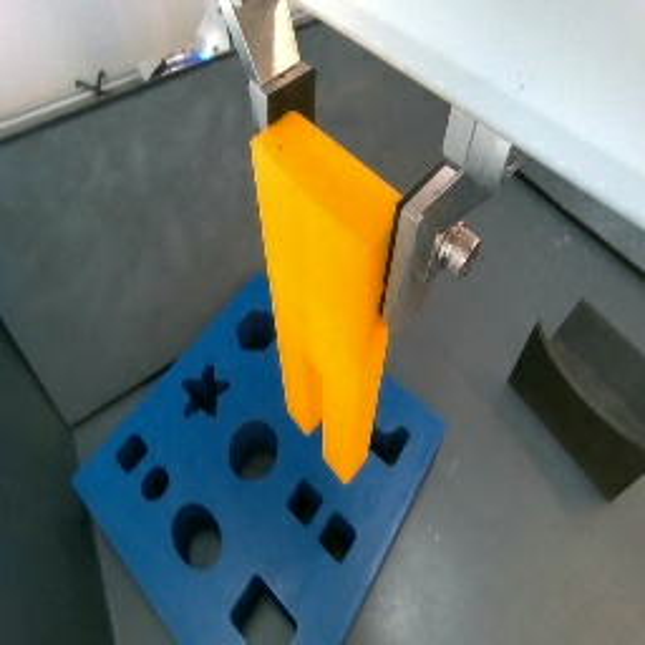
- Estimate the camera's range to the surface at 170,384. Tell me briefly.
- Roughly 0.369m.
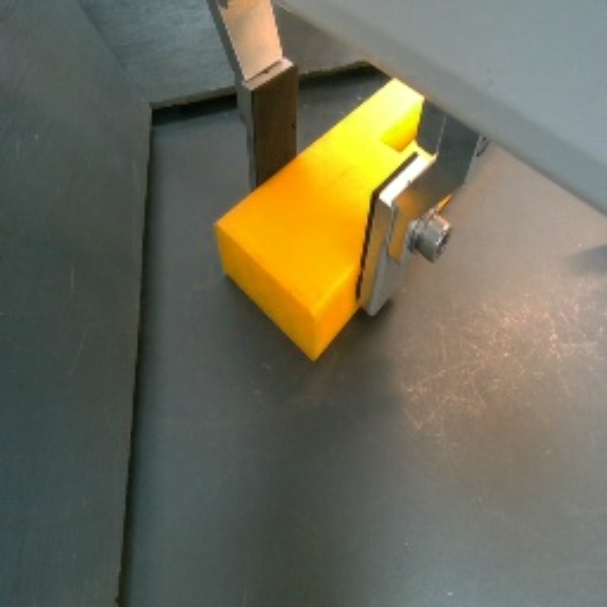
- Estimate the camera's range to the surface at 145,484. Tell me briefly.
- Roughly 0.112m.
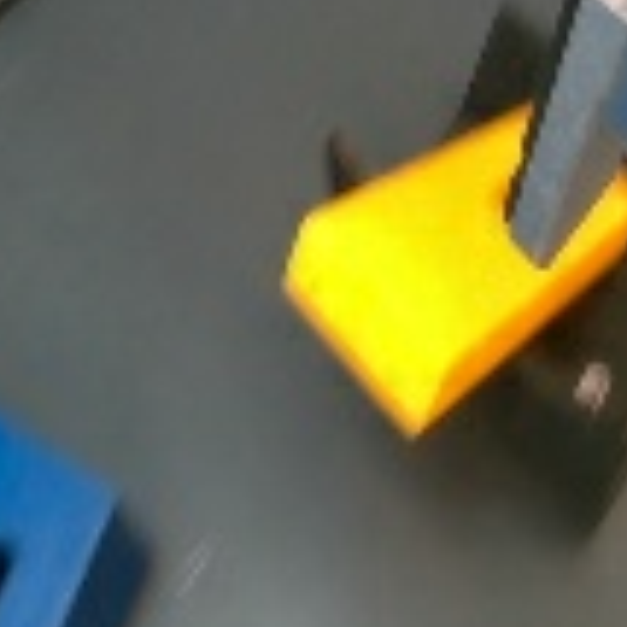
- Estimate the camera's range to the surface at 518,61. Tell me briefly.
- Roughly 0.376m.
